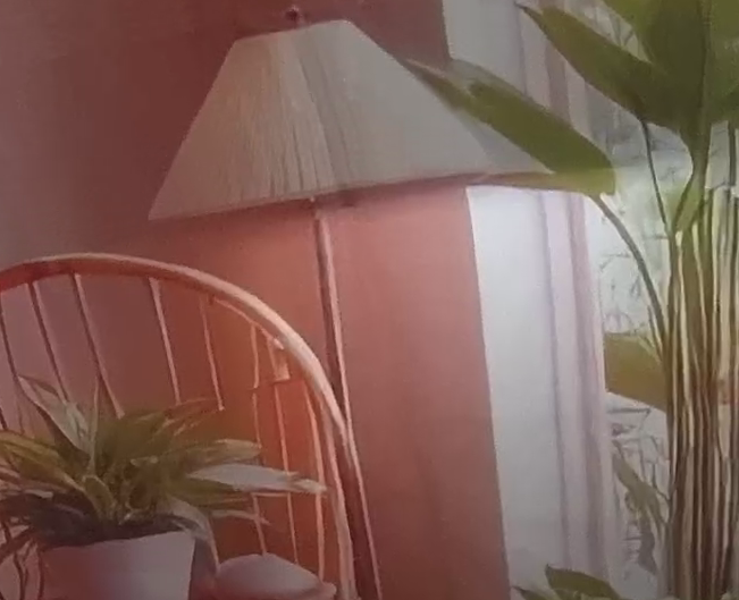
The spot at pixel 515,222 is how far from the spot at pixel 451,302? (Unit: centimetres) 7.8
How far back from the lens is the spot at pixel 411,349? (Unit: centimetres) 65.0
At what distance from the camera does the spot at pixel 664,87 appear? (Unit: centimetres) 60.8
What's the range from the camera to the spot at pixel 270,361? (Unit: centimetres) 64.9
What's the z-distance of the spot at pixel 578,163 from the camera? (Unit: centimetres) 62.1
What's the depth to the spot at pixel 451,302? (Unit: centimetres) 64.1
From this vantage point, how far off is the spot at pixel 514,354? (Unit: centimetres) 65.5
